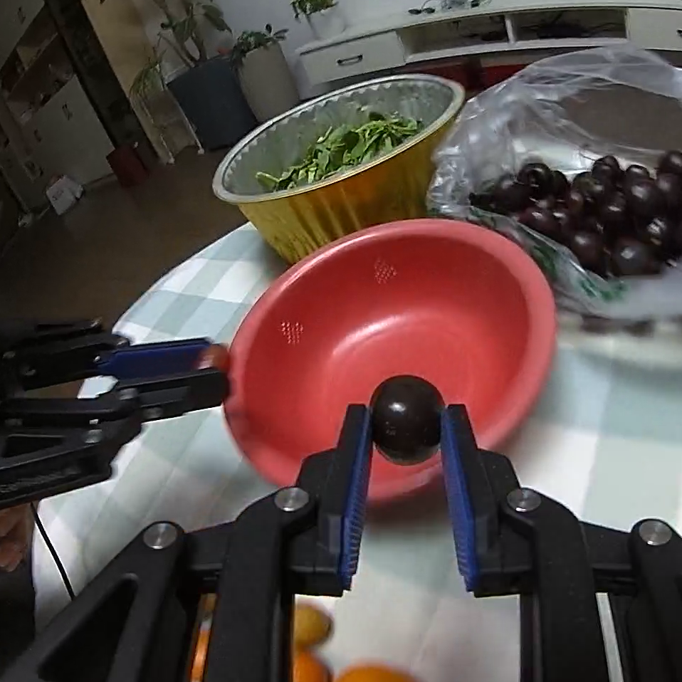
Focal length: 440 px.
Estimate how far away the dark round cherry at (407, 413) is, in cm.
13.1
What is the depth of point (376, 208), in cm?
32.4
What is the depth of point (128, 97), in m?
2.227
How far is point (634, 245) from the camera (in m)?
0.242
